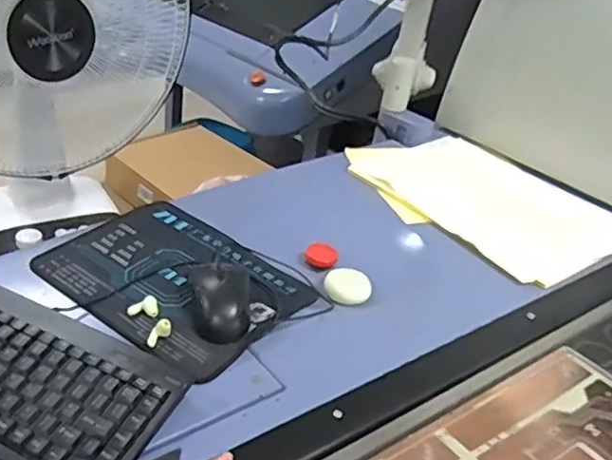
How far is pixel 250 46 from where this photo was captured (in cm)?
157.7

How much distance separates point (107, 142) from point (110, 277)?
49.9 centimetres

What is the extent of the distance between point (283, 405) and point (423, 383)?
0.449 feet

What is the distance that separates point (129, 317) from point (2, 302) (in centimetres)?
12.3

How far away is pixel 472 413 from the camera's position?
56.7cm

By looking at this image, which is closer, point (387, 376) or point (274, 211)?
point (387, 376)

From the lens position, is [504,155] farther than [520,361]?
Yes

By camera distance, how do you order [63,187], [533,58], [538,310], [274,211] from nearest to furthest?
1. [538,310]
2. [274,211]
3. [533,58]
4. [63,187]

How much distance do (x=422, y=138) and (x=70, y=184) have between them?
65.3 centimetres

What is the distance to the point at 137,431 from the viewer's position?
447 mm

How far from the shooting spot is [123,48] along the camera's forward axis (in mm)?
1002

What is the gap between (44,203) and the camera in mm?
1142

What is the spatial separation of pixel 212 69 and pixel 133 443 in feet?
4.211

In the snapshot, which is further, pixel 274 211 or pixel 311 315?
pixel 274 211

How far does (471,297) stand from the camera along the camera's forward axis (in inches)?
28.29

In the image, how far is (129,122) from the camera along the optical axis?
3.464 feet

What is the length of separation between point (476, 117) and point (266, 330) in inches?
24.10

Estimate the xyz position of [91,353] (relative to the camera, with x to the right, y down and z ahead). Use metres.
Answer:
(-0.185, 0.106, 0.500)

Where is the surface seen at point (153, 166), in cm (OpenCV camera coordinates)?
(-33.9, -13.8, 131.7)

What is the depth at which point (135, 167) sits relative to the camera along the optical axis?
1.287 metres

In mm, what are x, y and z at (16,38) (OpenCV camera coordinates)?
(-407, -269, 819)

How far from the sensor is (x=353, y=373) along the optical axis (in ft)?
1.911

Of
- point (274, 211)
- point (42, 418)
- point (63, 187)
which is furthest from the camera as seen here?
point (63, 187)
